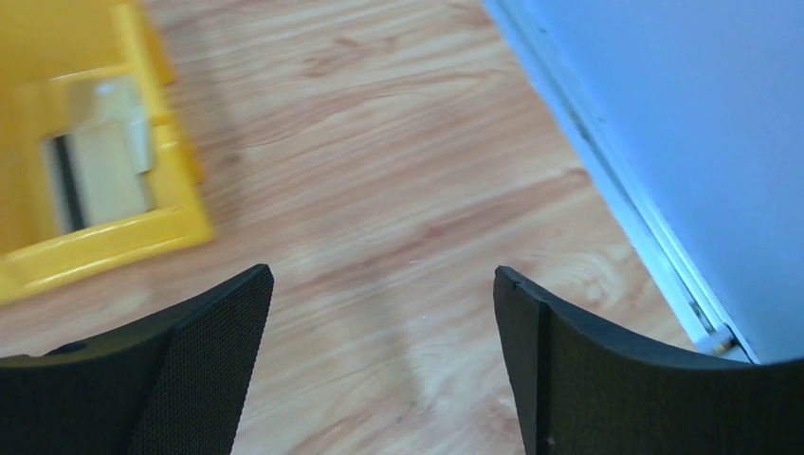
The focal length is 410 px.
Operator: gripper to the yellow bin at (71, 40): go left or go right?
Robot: Left, I think.
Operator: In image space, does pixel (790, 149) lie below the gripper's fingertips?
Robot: No.
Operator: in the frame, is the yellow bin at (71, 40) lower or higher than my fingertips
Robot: In the frame, the yellow bin at (71, 40) appears higher than the fingertips.
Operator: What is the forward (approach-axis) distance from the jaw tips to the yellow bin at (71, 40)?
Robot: I'd say 20.0 centimeters.
